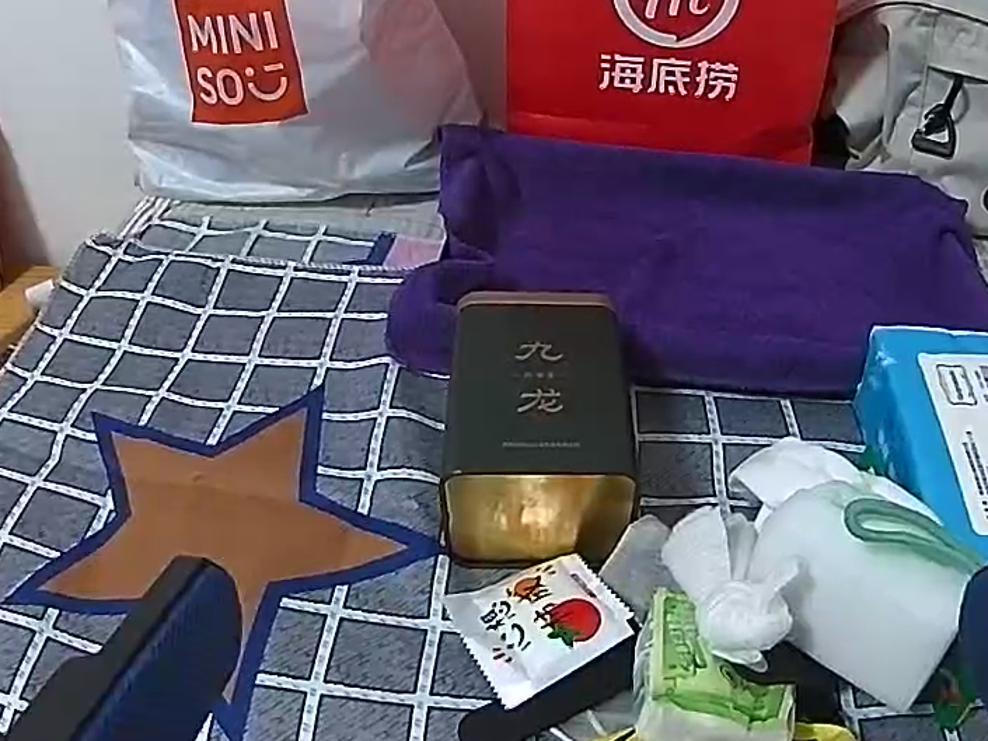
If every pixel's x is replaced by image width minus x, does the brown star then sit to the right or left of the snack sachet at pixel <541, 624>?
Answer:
right
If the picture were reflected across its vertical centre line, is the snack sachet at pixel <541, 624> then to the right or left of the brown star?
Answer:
left
